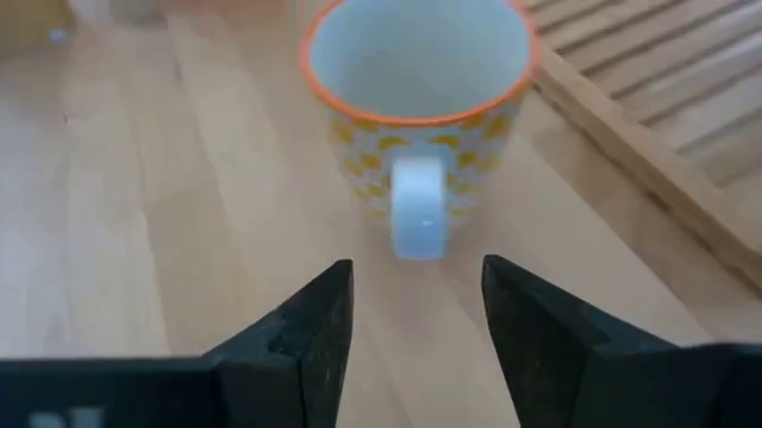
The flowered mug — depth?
The flowered mug is at a depth of 149 millimetres.

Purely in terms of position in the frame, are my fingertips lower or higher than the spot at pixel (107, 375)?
The fingertips are higher in the frame.

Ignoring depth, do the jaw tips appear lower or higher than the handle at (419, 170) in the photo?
The jaw tips are lower in the photo.

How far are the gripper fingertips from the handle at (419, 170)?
The distance separating the handle from the fingertips is 34 millimetres.

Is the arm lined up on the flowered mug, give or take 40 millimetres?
No.

